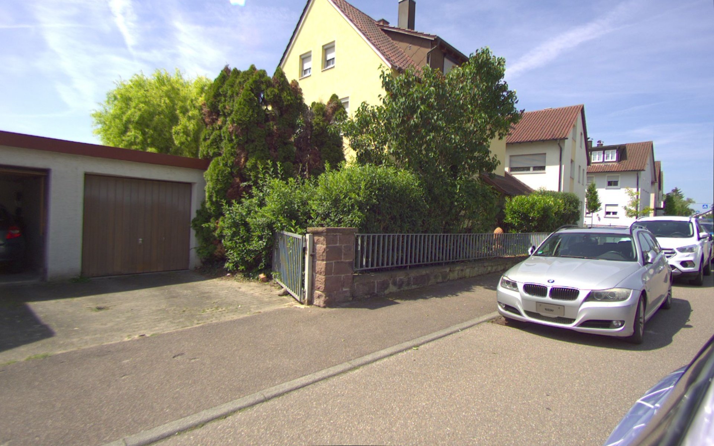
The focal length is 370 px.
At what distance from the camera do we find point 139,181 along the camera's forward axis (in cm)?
842

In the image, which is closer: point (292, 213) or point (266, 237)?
point (292, 213)

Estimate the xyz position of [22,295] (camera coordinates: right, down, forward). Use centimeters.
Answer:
(-548, 123, 615)

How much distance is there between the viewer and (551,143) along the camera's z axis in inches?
985

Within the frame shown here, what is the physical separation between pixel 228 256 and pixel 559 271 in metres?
6.48

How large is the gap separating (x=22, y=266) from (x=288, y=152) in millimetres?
6046

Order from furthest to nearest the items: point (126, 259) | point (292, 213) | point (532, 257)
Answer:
point (126, 259)
point (292, 213)
point (532, 257)

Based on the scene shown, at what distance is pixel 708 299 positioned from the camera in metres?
7.16

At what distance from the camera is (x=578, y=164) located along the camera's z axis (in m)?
28.1

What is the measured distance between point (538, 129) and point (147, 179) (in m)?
25.9

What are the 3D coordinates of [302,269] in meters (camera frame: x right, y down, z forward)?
(-0.80, 0.79, 5.96)

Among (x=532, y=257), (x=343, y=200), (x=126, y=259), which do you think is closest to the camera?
(x=532, y=257)

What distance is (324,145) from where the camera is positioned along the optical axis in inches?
367

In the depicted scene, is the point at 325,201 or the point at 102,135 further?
the point at 102,135

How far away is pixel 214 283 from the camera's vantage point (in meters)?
7.65

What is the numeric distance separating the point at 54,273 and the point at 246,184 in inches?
159

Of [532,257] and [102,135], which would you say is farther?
[102,135]

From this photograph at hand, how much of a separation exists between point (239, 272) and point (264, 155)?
265cm

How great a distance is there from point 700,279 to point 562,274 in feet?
22.6

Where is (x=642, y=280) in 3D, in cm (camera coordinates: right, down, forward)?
(361, 74, 458)

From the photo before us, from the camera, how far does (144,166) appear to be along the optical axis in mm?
8265

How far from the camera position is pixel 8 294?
6145mm

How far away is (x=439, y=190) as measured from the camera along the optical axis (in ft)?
27.3
